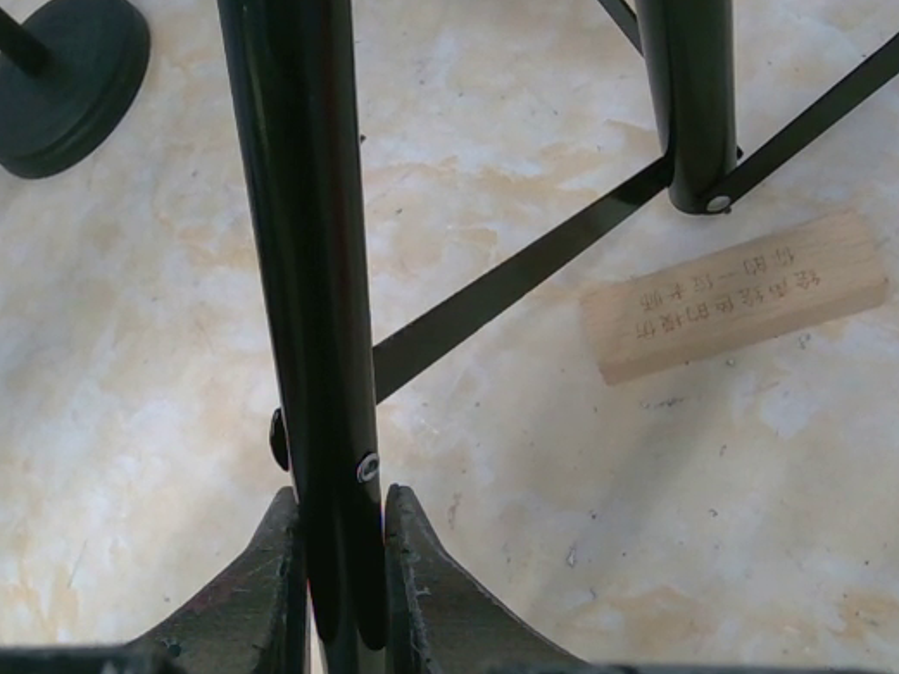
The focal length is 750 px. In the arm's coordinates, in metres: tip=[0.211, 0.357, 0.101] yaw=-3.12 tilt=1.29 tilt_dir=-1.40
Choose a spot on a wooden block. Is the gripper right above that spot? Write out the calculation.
Wooden block: at (794, 278)
Going straight down, the gripper lands at: (491, 569)
Gap right in the picture ≈ 0.093 m
Gap up in the picture ≈ 0.068 m
Picture right, in the arm's axes = (cos(yaw), sin(yaw)) = (cos(-3.12), sin(-3.12)) = (-1.000, -0.022)
Picture up, in the arm's axes = (-sin(yaw), cos(yaw)) = (0.022, -1.000)
Move = gap right * picture right + gap up * picture up = 0.093 * (-1.000, -0.022) + 0.068 * (0.022, -1.000) = (-0.092, -0.070) m
Target = tip + move = (0.211, 0.357) + (-0.092, -0.070) = (0.119, 0.287) m
Length of the move = sqrt((-0.092)^2 + (-0.070)^2) = 0.116 m
Lined up (within 0.02 m)? 0.116 >= 0.02, so no
